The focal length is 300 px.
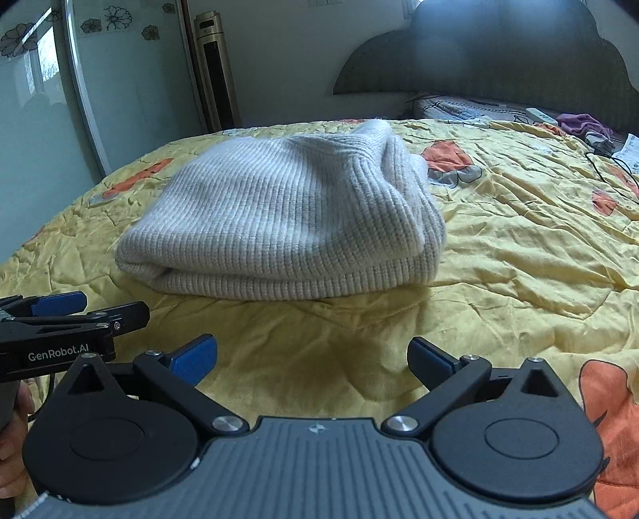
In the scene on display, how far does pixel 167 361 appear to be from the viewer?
0.091 metres

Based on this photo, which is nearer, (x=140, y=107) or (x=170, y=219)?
(x=170, y=219)

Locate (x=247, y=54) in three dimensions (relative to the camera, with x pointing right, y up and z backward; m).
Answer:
(-0.342, 1.085, -1.205)

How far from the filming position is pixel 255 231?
18.7 centimetres

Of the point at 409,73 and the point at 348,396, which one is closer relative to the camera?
the point at 348,396

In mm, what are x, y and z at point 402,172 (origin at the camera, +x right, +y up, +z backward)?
(64, 69, -202)

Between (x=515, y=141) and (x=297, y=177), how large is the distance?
0.515m

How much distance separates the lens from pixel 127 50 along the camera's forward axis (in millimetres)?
819

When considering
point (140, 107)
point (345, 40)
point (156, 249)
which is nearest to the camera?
point (156, 249)

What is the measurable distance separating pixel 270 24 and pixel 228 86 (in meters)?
0.404

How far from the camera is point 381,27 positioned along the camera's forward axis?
103.8 cm

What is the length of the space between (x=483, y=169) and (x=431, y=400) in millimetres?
344

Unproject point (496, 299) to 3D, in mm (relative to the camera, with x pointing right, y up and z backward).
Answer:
(125, -22, -177)

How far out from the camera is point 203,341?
0.118 meters

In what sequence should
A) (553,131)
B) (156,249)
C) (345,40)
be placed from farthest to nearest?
(345,40) > (553,131) > (156,249)

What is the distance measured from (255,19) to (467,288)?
1593mm

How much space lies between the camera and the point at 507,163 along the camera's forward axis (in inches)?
14.98

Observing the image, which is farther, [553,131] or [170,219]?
[553,131]

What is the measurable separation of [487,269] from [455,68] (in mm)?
1401

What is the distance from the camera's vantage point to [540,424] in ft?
0.149

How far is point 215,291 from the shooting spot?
20.7 cm

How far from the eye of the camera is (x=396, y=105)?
1272 millimetres

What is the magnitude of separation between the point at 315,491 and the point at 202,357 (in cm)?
8.8
